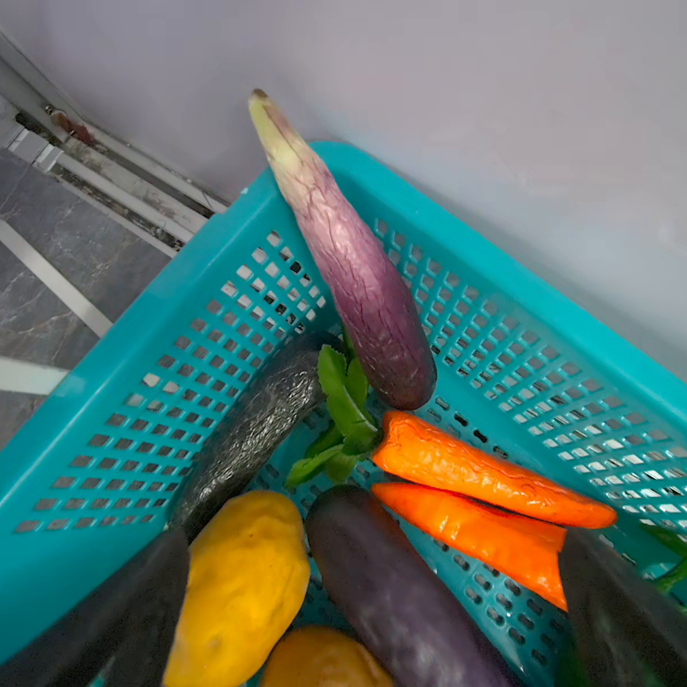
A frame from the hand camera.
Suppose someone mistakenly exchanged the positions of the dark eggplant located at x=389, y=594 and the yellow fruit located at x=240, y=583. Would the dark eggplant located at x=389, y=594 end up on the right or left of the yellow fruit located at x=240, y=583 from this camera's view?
left

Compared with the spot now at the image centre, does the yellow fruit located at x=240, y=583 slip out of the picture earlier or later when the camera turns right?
earlier

